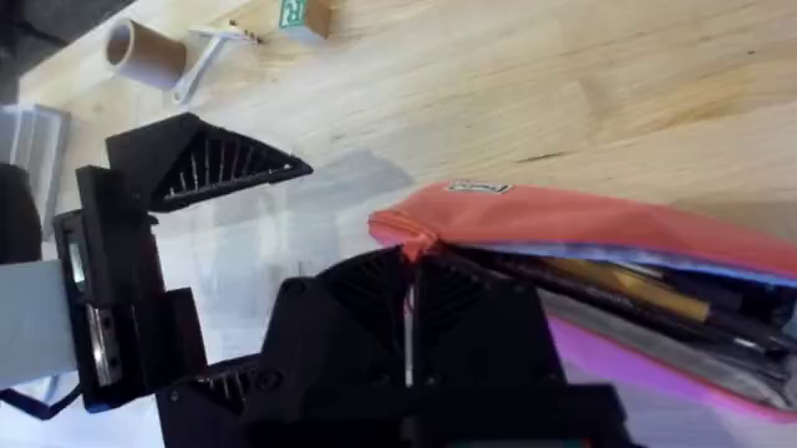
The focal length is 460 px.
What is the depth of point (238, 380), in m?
0.237
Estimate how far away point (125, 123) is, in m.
0.564
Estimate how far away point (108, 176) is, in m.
0.236
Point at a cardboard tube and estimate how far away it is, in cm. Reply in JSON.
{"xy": [145, 56], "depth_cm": 48.2}
